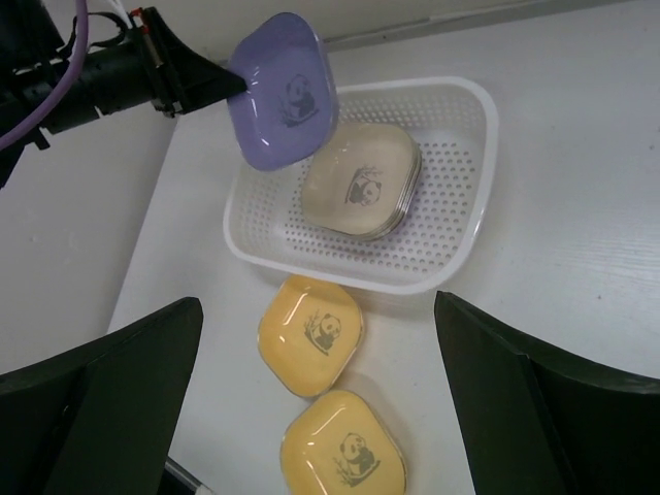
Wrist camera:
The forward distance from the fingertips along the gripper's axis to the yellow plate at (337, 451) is 4 cm.
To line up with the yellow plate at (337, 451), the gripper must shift right.
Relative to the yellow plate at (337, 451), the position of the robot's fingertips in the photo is higher.
